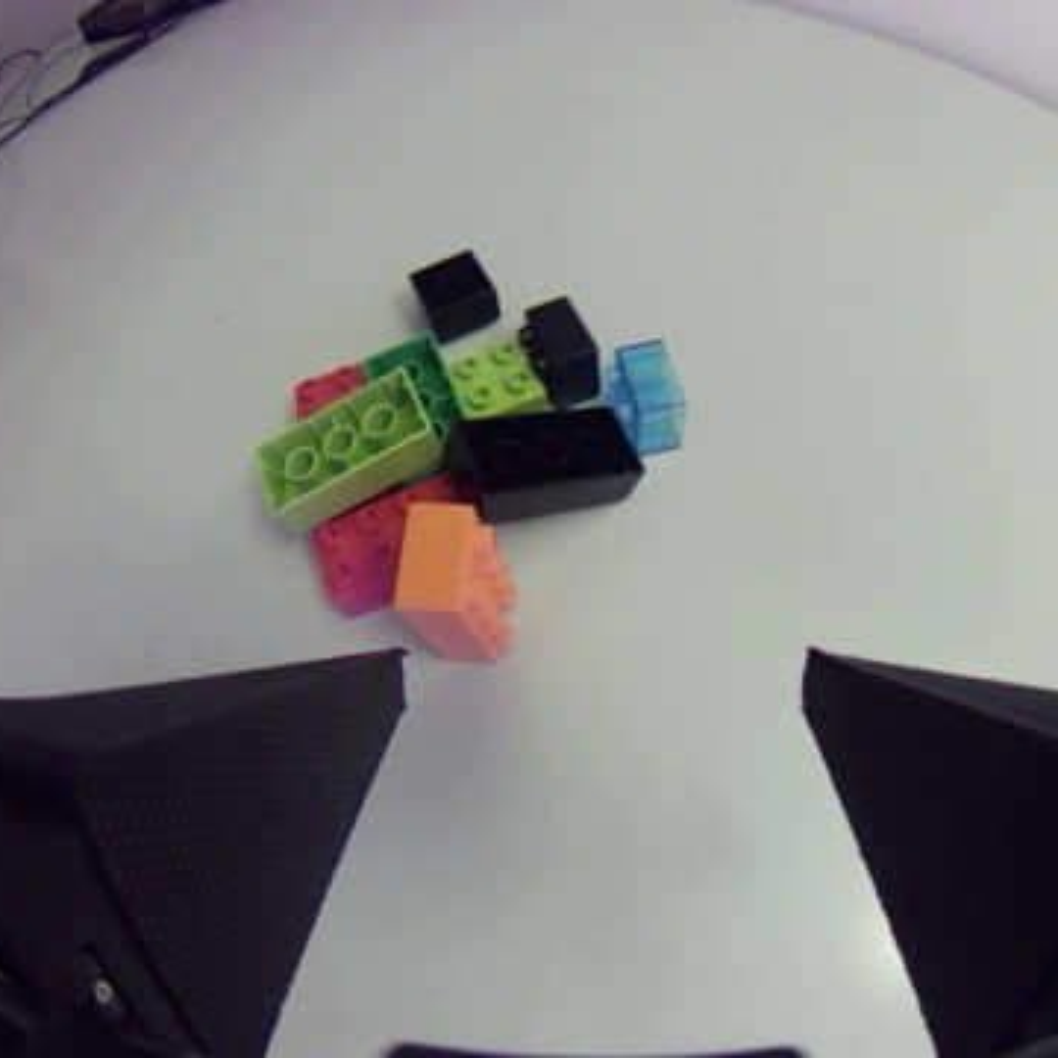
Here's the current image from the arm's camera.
[request] Could you check which is nearer to the camera, the small black brick @ (456, 289) or the long black brick @ (553, 465)? Tell me briefly.
[reply] The long black brick sits closer.
[request] For a two-finger grasp, how wide is the long black brick @ (553, 465)? Tell me briefly.
[reply] Something like 3.5 centimeters.
[request] Quick question, how long is the long black brick @ (553, 465)? Tell me briefly.
[reply] Estimated 6.2 centimeters.
[request] How far is it from the long black brick @ (553, 465) over to the small orange brick @ (456, 577)? Tell me briefly.
[reply] It comes to 6.0 centimeters.
[request] need distance the small black brick @ (456, 289) to the long lime-green brick @ (351, 451)
Tell me briefly.
[reply] Estimated: 9.5 centimeters.
